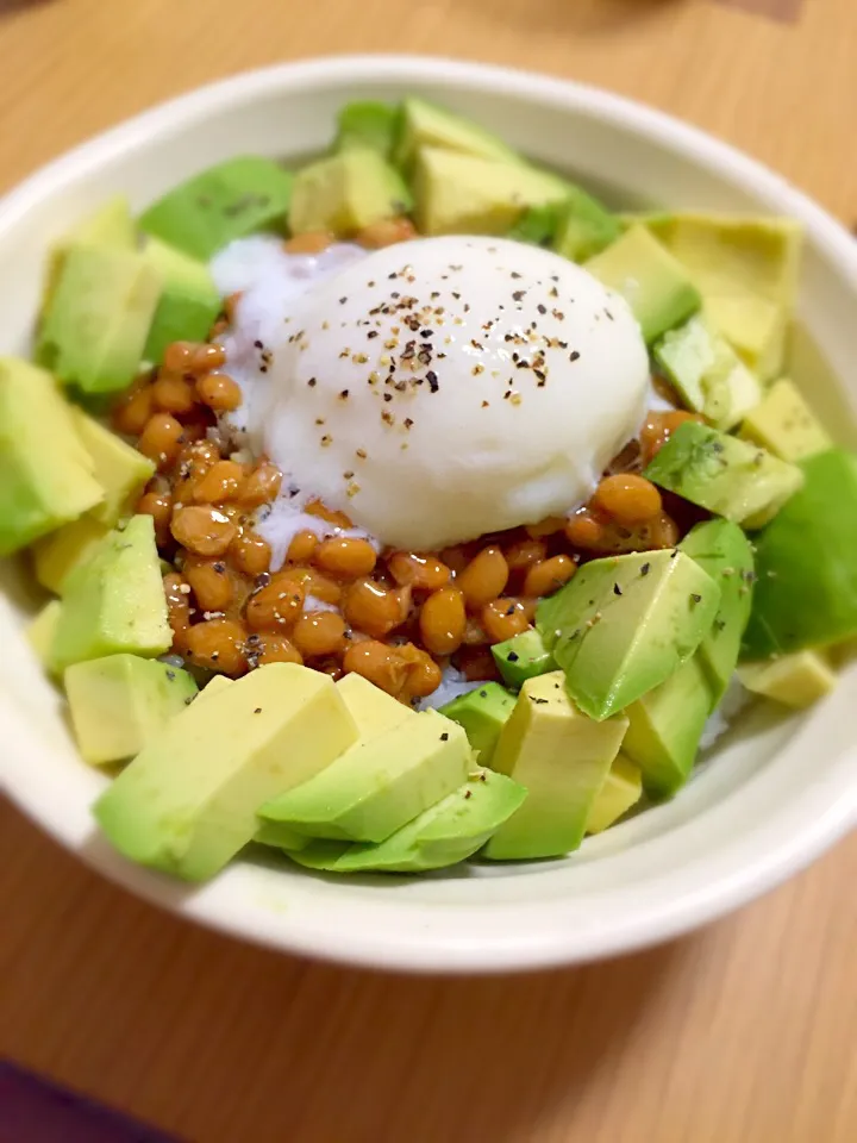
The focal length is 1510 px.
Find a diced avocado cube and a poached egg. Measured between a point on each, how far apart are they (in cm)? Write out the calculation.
Diced avocado cube: pixel (223, 768), depth ≈ 17.2 cm
Poached egg: pixel (437, 382), depth ≈ 20.7 cm
Difference in the image plane ≈ 5.4 cm
Depth difference = 20.7 − 17.2 = 3.5 cm
Total distance = √(difference in the image plane² + depth difference²) = √(5.4² + 3.5²) = 6.4 cm
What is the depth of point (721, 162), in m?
0.238
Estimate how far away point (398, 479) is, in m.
0.207
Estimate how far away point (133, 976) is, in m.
0.200
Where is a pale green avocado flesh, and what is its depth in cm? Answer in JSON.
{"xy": [627, 625], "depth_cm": 18.9}
